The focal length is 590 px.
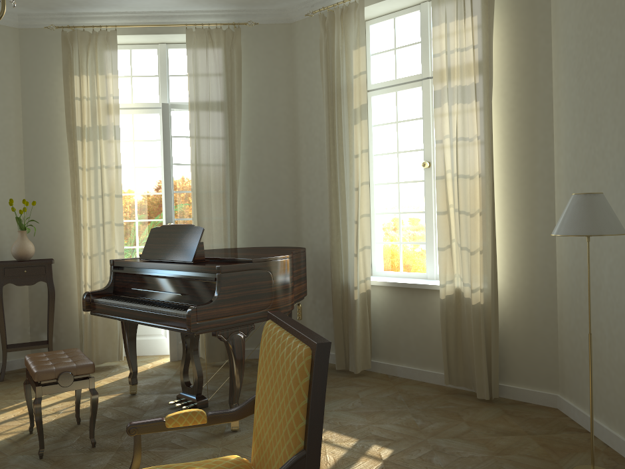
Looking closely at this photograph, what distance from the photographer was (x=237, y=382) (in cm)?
404

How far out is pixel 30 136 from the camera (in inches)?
239

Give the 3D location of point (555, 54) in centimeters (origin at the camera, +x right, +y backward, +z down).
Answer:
(176, -424, -130)

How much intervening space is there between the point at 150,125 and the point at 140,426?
15.5ft

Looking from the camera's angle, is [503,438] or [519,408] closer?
[503,438]

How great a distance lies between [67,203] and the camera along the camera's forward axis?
6102 mm

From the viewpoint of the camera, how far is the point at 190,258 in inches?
168

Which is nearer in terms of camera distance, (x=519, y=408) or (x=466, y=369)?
(x=519, y=408)

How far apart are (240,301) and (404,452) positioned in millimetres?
1435

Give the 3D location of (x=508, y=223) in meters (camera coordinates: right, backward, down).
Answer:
(1.52, -4.58, -0.09)

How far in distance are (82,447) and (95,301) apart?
126 centimetres

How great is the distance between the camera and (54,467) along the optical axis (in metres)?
3.57

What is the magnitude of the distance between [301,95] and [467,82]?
201 centimetres

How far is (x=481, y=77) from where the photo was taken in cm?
450

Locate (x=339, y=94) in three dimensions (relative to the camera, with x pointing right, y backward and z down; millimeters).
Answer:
(249, -5497, -1309)

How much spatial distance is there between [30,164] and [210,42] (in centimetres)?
224

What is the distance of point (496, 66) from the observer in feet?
15.1

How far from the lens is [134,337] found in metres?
5.05

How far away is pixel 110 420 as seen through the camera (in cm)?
439

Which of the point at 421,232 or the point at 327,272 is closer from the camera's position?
the point at 421,232

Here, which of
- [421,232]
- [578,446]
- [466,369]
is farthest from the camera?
[421,232]

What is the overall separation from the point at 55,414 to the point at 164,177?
8.39 feet

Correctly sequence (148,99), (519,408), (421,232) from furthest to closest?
(148,99) → (421,232) → (519,408)
